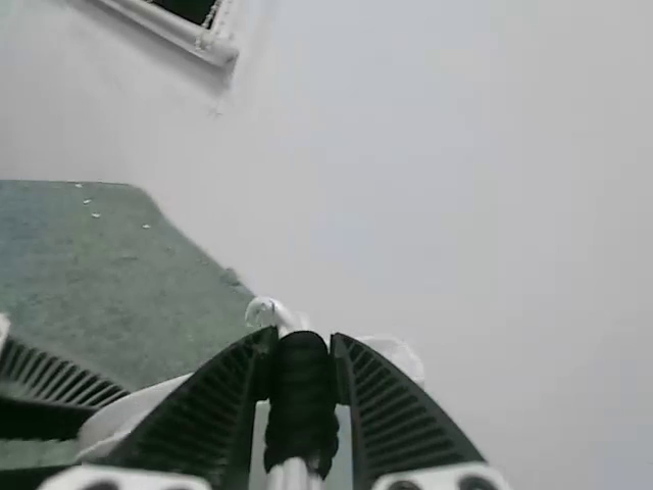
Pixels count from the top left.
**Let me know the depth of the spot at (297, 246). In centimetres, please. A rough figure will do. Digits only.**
63

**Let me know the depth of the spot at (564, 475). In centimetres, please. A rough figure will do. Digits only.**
48

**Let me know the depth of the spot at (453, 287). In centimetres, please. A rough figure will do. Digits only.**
53

